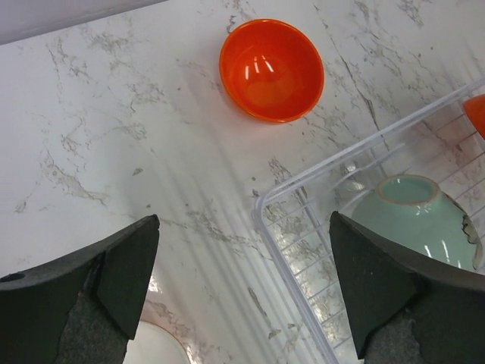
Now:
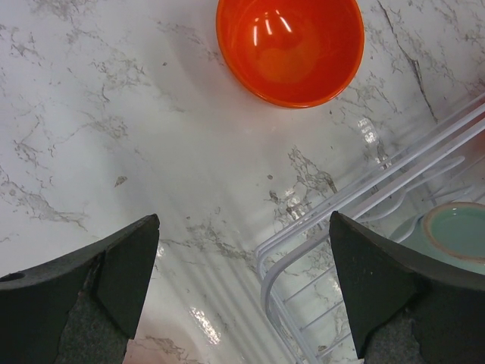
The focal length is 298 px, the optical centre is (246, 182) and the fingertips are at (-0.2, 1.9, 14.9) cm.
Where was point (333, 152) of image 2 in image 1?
[304, 163]
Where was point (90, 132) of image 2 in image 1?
[118, 133]
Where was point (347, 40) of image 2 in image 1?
[313, 78]
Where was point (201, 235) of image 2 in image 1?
[196, 219]
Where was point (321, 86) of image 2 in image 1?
[294, 108]
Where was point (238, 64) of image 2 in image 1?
[234, 91]
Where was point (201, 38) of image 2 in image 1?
[207, 72]
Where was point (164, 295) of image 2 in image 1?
[162, 266]
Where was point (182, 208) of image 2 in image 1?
[182, 197]
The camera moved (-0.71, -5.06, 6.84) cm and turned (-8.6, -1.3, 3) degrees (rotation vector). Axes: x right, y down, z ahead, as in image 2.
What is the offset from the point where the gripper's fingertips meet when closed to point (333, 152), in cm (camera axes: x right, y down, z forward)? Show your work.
In image 1: (304, 163)
Lens distortion: small
Without the rotation = (304, 163) rotated by (8.6, 1.3, -3) degrees = (310, 114)
Shift in y = 114 - 152 = -38 px
Pixels from centre = 114 - 182 = -68 px
Depth = (focal length × move down - pixels from centre × move ahead) / shift = (298 × (-5.06) - (-68) × 6.84) / (-38) = (-1507.88 - (-465.12)) / (-38) = -1042.76 / (-38) = 27.4 cm
Right of the camera = (x - centre x) × depth / focal length = (333 - 246) × 27.4 / 298 = 8.0 cm
Down from the camera = (y - centre y) × depth / focal length = (152 - 182) × 27.4 / 298 = -2.8 cm
From the fingertips = (right, down, depth) - fingertips = (8.0, -2.8, 27.4) - (-0.2, 1.9, 14.9) = (8.2, -4.7, 12.5) cm
Would closing now pinch that exact spot? no
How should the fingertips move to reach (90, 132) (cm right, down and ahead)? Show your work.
In image 1: (118, 133)
Lens distortion: small
Without the rotation = (118, 133) rotated by (8.6, 1.3, -3) degrees = (118, 93)
Shift in y = 93 - 132 = -39 px
Pixels from centre = 93 - 182 = -89 px
Depth = (focal length × move down - pixels from centre × move ahead) / shift = (298 × (-5.06) - (-89) × 6.84) / (-39) = (-1507.88 - (-608.76)) / (-39) = -899.12 / (-39) = 23.1 cm
Right of the camera ≈ -12.2 cm
Down from the camera ≈ -4.0 cm
From the fingertips = (right, down, depth) - fingertips = (-12.2, -4.0, 23.1) - (-0.2, 1.9, 14.9) = (-12.0, -5.9, 8.2) cm
Would closing now pinch that exact spot? no
